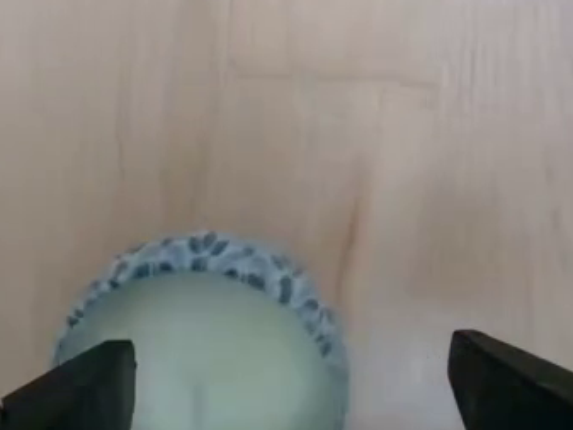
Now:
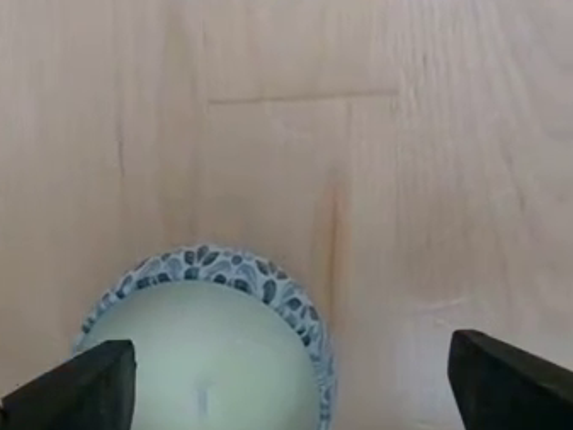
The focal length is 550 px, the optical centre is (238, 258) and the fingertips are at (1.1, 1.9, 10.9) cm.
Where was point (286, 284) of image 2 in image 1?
[303, 283]
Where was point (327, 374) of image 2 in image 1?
[343, 387]
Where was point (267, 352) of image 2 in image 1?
[278, 358]
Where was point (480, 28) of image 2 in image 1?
[537, 21]
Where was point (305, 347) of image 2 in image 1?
[323, 356]
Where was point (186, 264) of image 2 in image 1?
[191, 252]
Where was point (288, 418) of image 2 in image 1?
out of view
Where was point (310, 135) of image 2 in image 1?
[339, 121]
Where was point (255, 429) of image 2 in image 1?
out of view
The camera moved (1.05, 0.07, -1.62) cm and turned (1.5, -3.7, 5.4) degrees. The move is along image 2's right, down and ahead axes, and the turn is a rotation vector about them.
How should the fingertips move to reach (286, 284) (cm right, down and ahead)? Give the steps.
Same point in image 1: (303, 283)
Lens distortion: small
Corrected for the turn = (303, 283) rotated by (-1.5, 3.7, -5.4) degrees = (342, 290)
Parallax in x = 342 - 286 = 56 px
Pixels from centre = 342 - 238 = 104 px
Depth = (focal length × move right - pixels from centre × move ahead) / parallax = (550 × 1.05 - 104 × (-1.62)) / 56 = (577.5 - (-168.48)) / 56 = 745.98 / 56 = 13.3 cm
Right of the camera = (x - centre x) × depth / focal length = (286 - 238) × 13.3 / 550 = 1.2 cm
Down from the camera = (y - centre y) × depth / focal length = (284 - 258) × 13.3 / 550 = 0.6 cm
Offset = (right, down, depth) - fingertips = (1.2, 0.6, 13.3) - (1.1, 1.9, 10.9) = (0.1, -1.3, 2.4) cm
Between the fingers? no
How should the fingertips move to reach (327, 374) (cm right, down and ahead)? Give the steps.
Same point in image 1: (343, 387)
Lens distortion: small
Corrected for the turn = (343, 387) rotated by (-1.5, 3.7, -5.4) degrees = (394, 392)
Parallax in x = 394 - 327 = 67 px
Pixels from centre = 394 - 238 = 156 px
Depth = (focal length × move right - pixels from centre × move ahead) / parallax = (550 × 1.05 - 156 × (-1.62)) / 67 = (577.5 - (-252.72)) / 67 = 830.22 / 67 = 12.4 cm
Right of the camera = (x - centre x) × depth / focal length = (327 - 238) × 12.4 / 550 = 2.0 cm
Down from the camera = (y - centre y) × depth / focal length = (374 - 258) × 12.4 / 550 = 2.6 cm
Offset = (right, down, depth) - fingertips = (2.0, 2.6, 12.4) - (1.1, 1.9, 10.9) = (0.9, 0.7, 1.5) cm
Between the fingers? maybe
